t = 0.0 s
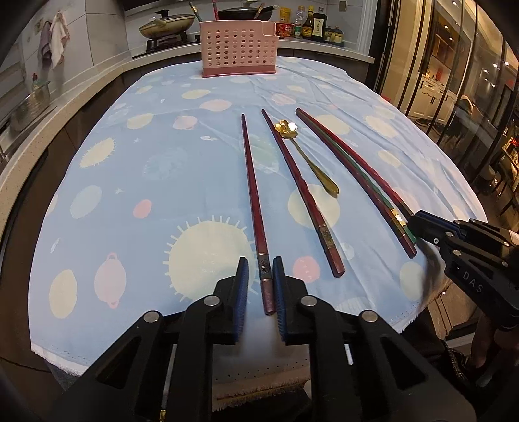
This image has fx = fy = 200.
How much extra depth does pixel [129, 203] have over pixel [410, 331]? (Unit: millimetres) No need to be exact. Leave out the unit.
61
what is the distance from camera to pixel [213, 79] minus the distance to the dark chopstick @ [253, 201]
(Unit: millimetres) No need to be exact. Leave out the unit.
207
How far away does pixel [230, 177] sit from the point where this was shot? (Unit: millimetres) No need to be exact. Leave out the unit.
178
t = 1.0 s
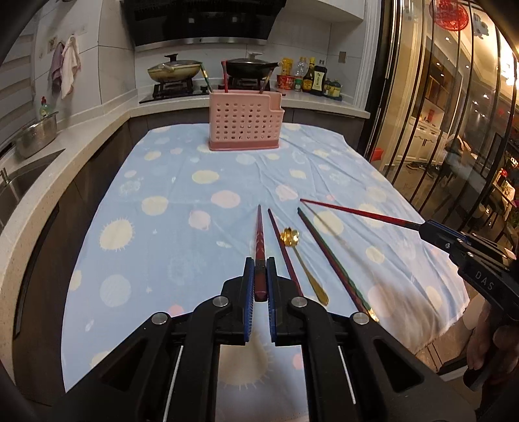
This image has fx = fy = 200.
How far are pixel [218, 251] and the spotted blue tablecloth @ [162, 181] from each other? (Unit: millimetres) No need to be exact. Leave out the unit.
203
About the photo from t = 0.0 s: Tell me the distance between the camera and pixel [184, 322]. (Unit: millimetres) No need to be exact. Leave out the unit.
63
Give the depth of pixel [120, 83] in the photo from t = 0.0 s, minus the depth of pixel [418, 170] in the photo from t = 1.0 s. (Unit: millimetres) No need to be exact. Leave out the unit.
-2053
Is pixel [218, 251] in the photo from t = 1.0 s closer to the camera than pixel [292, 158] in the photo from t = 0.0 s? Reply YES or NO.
NO
